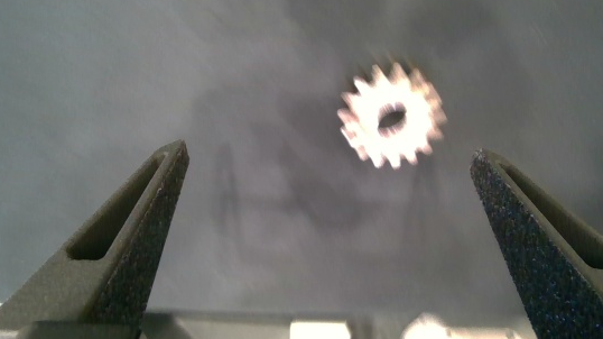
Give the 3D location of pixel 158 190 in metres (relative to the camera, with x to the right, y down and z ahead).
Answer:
(-0.039, 0.006, 0.100)

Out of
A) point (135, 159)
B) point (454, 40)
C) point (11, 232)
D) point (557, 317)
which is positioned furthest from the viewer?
point (11, 232)

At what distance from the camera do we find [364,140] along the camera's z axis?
0.16 m

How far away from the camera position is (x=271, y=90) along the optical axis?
173 mm

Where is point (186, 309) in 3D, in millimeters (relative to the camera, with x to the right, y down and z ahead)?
(-84, 102, 265)

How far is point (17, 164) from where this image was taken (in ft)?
0.67

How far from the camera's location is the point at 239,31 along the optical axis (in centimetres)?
16.0

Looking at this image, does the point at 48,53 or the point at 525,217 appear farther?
the point at 48,53

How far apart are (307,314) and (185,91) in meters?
0.18

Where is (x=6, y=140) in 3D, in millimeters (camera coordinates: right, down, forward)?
(-161, -16, 195)

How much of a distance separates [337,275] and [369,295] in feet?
0.10

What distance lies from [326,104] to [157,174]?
0.314ft

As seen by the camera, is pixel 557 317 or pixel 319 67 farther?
pixel 319 67

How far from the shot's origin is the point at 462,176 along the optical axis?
7.64 inches

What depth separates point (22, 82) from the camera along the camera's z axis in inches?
6.97

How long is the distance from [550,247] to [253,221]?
6.31 inches

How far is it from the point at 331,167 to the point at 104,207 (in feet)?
0.41

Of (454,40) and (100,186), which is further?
(100,186)

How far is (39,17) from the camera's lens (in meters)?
0.16

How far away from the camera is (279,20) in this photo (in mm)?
156

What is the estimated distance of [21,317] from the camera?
63mm

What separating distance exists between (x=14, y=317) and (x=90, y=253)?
0.065ft

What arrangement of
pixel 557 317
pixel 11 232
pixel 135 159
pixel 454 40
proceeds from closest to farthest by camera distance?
pixel 557 317 → pixel 454 40 → pixel 135 159 → pixel 11 232
